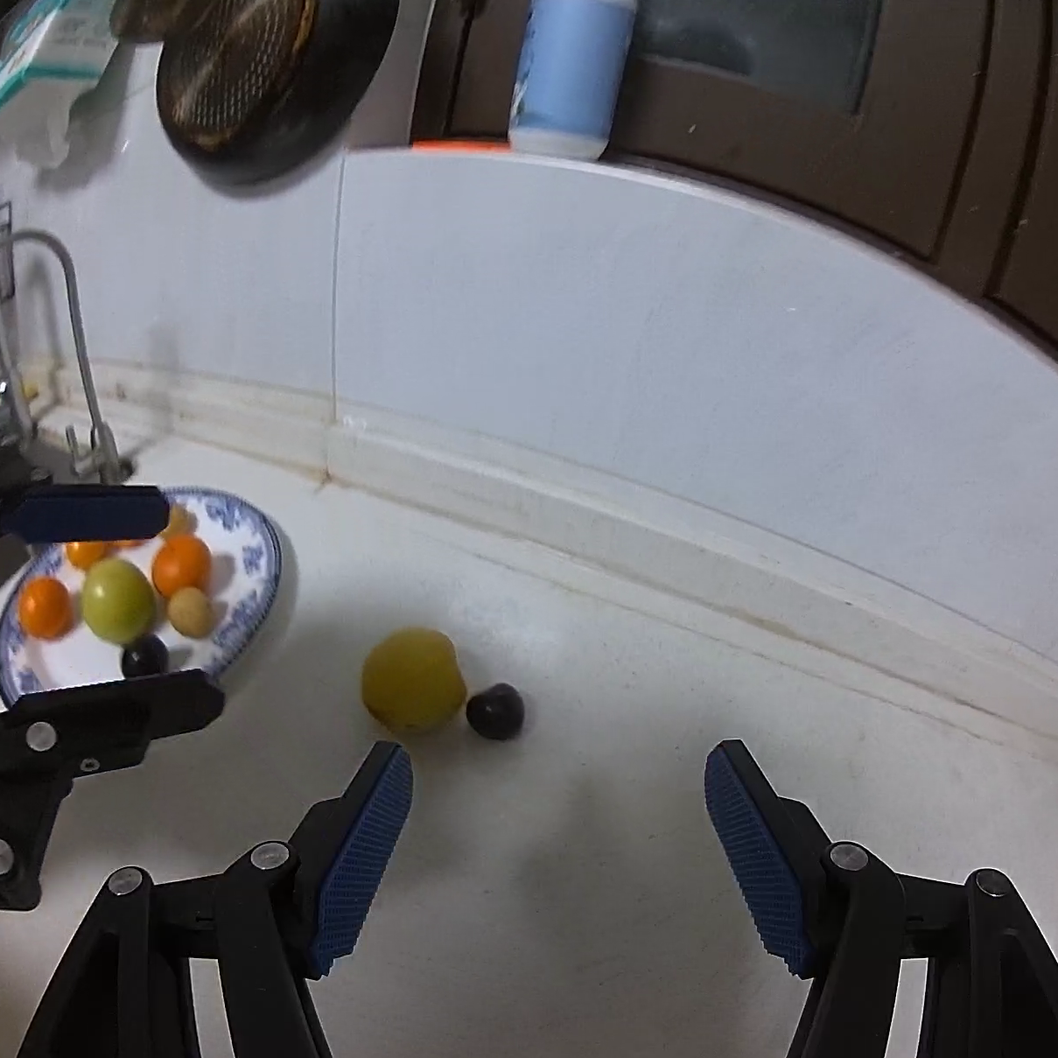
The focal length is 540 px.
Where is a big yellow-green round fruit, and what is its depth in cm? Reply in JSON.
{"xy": [411, 681], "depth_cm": 22.6}
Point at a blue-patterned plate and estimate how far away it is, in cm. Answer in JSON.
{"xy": [246, 558], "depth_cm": 29.9}
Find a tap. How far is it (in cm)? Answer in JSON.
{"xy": [105, 459], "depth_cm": 33.9}
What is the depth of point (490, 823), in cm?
22.6
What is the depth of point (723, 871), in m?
0.225
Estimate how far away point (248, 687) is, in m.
0.247
